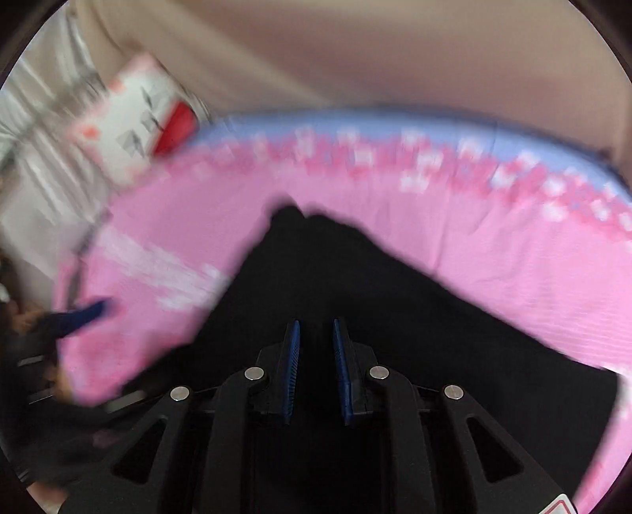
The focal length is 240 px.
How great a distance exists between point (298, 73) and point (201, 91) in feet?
1.062

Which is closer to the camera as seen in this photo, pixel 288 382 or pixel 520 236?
pixel 288 382

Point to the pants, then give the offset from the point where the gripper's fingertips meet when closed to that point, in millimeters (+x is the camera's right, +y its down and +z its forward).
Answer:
(356, 300), offset (24, -14, 29)

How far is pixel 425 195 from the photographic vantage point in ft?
0.740

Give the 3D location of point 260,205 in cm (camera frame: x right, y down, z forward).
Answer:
(-6.6, -7.0, 27.1)

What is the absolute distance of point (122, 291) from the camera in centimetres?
25.1

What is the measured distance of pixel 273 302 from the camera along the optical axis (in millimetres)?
166

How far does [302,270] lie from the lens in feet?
0.582

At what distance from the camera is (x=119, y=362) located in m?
0.187

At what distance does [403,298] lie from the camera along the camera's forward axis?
0.156m

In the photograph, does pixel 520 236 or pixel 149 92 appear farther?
pixel 149 92

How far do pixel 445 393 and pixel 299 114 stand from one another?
51.7 cm

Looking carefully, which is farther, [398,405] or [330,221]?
[330,221]

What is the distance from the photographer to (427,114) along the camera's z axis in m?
0.318

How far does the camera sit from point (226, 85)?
1.392ft

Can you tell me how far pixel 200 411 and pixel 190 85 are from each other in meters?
0.725

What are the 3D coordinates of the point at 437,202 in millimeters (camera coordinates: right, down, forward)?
(119, -64, 217)

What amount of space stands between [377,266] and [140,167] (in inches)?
26.64
